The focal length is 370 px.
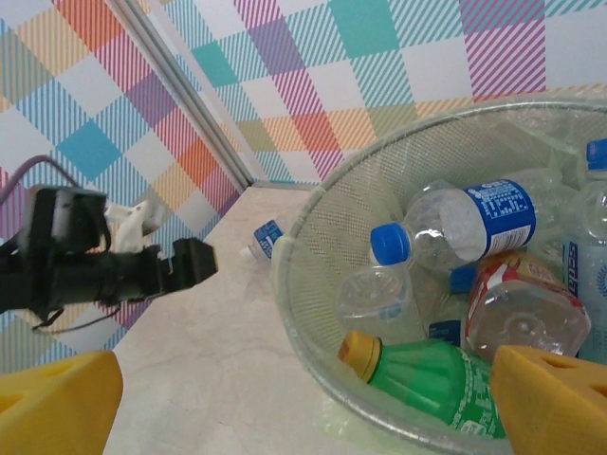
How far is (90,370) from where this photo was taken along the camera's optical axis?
0.081 m

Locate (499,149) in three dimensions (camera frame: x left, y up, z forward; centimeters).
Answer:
(-16.0, 6.4, 29.6)

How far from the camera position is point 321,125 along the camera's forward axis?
2.372 ft

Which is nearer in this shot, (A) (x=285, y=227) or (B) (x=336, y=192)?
(B) (x=336, y=192)

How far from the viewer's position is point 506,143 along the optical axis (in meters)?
0.290

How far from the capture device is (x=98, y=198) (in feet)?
1.262

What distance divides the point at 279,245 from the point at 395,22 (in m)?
0.394

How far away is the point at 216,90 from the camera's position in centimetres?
81.0

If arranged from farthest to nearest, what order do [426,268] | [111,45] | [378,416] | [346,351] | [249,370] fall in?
[111,45] > [249,370] > [426,268] > [346,351] > [378,416]

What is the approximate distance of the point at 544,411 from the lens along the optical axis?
0.075 metres

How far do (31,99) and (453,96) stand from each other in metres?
0.699

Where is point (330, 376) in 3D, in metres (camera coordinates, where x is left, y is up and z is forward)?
(-0.016, -0.077, 0.194)

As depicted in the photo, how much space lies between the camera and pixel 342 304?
271 mm

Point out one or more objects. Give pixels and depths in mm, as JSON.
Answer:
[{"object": "yellow cap", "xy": [360, 354], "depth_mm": 220}, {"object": "blue cap", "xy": [390, 245], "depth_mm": 270}]

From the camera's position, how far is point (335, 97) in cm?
65.3

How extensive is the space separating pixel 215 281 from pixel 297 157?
324 mm

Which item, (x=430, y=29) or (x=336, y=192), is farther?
(x=430, y=29)

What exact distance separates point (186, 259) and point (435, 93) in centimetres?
42.5
